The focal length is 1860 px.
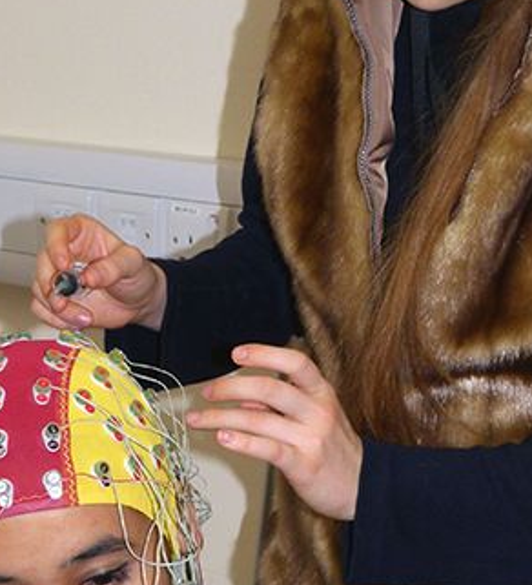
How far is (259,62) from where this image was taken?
212cm

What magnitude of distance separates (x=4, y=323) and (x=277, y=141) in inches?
34.1

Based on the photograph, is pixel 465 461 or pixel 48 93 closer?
pixel 465 461

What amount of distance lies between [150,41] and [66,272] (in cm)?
73

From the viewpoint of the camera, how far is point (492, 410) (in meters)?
1.43

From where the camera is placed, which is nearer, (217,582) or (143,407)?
(143,407)

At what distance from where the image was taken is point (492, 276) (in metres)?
1.42

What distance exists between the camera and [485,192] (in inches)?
55.9

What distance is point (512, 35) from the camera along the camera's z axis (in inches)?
56.4

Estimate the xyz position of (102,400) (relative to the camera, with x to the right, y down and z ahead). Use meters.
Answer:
(-0.12, 0.08, 1.37)

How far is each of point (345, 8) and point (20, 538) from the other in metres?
0.55

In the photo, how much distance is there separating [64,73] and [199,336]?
729mm

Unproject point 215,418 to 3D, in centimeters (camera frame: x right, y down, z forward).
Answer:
(-3, 8, 126)

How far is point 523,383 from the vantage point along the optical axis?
142 cm

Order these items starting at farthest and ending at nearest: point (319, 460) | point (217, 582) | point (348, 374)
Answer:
point (217, 582), point (348, 374), point (319, 460)

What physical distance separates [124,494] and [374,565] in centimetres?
19

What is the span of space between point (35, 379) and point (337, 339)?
314mm

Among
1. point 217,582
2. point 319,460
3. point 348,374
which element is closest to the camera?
point 319,460

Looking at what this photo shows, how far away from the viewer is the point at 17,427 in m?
1.34

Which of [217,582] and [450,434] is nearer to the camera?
[450,434]

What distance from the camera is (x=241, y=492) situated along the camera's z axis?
2206 mm

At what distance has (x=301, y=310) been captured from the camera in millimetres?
1623

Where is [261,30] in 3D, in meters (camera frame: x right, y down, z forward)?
(-0.01, -0.30, 2.11)
